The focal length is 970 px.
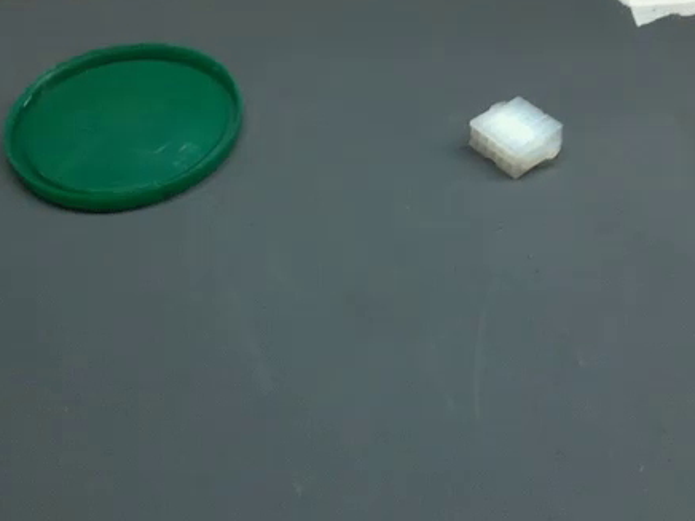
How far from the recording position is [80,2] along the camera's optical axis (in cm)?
43.7

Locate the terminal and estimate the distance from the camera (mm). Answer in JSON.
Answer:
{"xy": [517, 136], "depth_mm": 344}

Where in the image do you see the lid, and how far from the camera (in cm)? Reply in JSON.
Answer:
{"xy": [125, 125], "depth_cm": 37.1}

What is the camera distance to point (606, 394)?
285mm

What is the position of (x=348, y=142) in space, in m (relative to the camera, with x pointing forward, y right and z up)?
(0.364, 0.000, 0.045)

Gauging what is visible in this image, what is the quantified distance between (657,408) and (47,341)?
18.7 cm

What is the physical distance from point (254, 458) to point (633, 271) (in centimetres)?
13.6

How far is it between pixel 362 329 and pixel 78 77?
6.75 inches

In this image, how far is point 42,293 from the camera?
321mm

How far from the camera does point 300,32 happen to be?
413 mm

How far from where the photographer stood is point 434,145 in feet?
1.182

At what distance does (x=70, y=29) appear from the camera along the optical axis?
422 millimetres

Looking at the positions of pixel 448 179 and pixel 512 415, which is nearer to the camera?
pixel 512 415

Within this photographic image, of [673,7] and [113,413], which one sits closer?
[113,413]

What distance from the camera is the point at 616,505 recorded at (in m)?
0.261

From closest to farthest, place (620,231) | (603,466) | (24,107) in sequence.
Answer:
(603,466), (620,231), (24,107)

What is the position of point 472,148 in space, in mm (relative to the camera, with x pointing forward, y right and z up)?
(358, 47, 42)

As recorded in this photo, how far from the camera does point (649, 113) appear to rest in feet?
1.202
